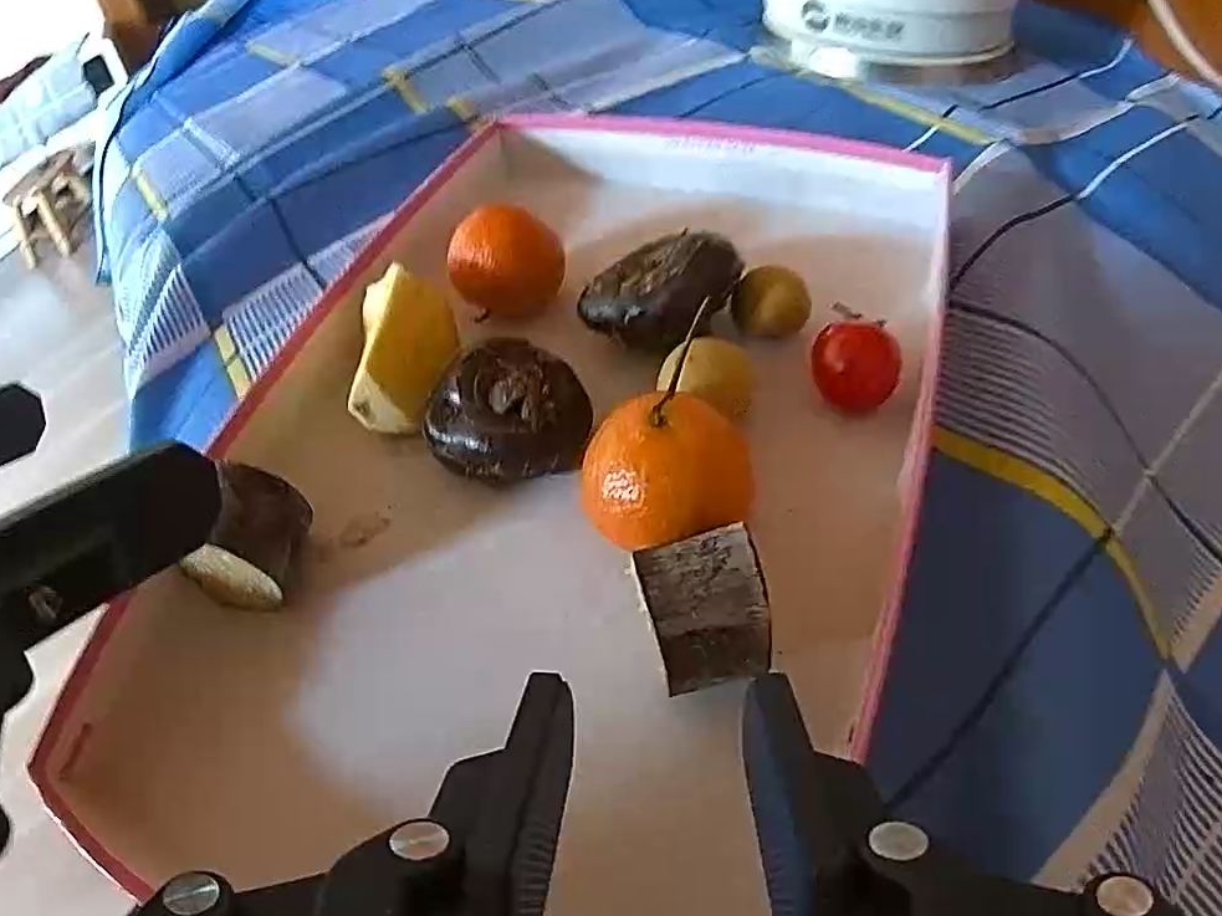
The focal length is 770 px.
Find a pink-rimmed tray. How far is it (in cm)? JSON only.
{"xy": [234, 742], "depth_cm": 17.3}
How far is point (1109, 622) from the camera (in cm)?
15.5
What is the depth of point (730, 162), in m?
0.276
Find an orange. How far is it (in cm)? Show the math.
Pixel: (669, 472)
Edge pixels: (581, 491), (745, 441)
Span in pixels = √((745 - 581)² + (491 - 441)²) = 171 px
True span ≈ 4.0 cm
Depth = focal length · true span / span in pixels = 770 · 4.0 / 171 = 18.0 cm
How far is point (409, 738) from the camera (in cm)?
17.1
